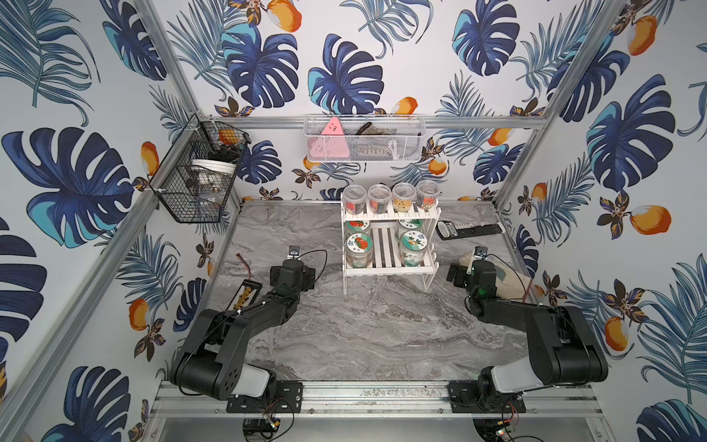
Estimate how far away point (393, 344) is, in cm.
85.7
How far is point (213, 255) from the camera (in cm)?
108.7
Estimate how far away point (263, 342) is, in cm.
85.8
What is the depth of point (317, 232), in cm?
113.4
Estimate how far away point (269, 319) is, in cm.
60.3
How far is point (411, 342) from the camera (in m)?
0.863
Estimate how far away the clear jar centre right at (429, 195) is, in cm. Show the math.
Physical size ≈ 9.5 cm
Edge pixels: (429, 179), (429, 211)
Size in the image = 211 - 179 = 32 px
Focal length ≈ 270 px
Depth = focal length * physical size / size in the image = 270 * 9.5 / 32 = 80.2 cm
